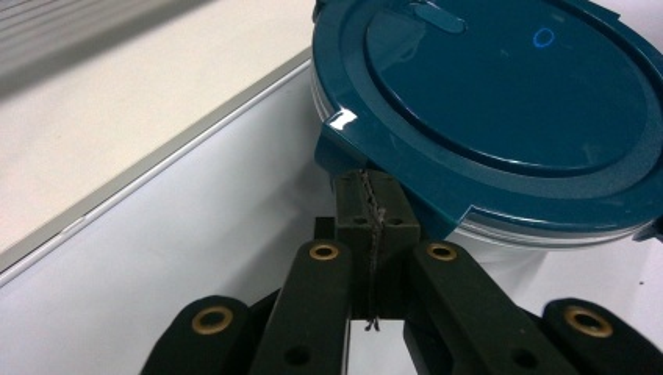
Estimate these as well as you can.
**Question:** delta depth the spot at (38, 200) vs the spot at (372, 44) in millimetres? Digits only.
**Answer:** 24

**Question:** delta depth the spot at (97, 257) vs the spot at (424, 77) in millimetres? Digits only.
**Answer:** 36

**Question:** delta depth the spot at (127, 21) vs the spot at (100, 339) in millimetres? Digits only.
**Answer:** 76

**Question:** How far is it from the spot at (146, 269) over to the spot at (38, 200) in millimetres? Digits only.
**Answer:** 52

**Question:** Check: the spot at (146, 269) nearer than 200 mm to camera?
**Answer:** Yep

